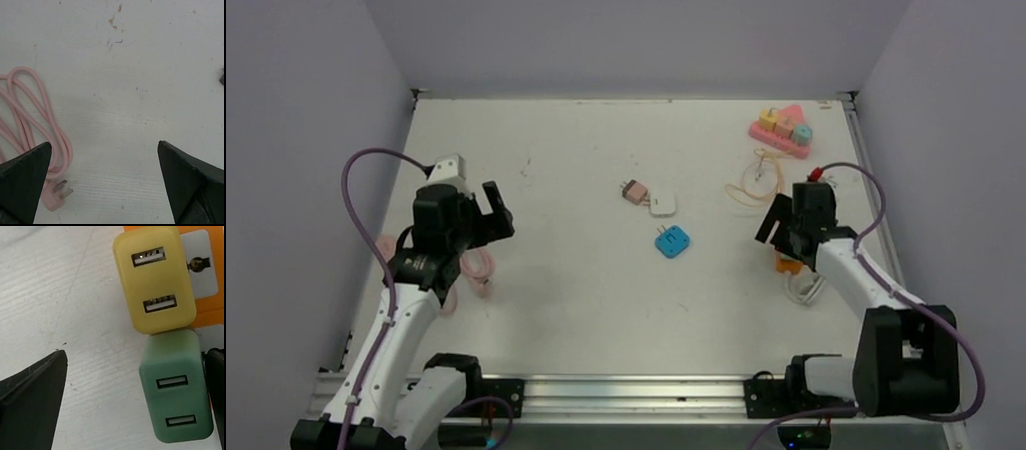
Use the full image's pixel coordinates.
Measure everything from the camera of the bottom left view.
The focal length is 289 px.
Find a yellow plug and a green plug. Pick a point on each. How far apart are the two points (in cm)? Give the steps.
Yellow plug: pixel (154, 278), depth ≈ 10.0 cm
Green plug: pixel (176, 388), depth ≈ 11.0 cm
Offset in the image plane ≈ 4.1 cm
Depth offset = 11.0 − 10.0 = 1.0 cm
Total distance = √(offset in the image plane² + depth offset²) = √(4.1² + 1.0²) = 4.2 cm
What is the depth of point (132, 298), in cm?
10.2
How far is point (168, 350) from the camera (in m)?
0.11
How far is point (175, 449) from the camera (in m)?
0.21
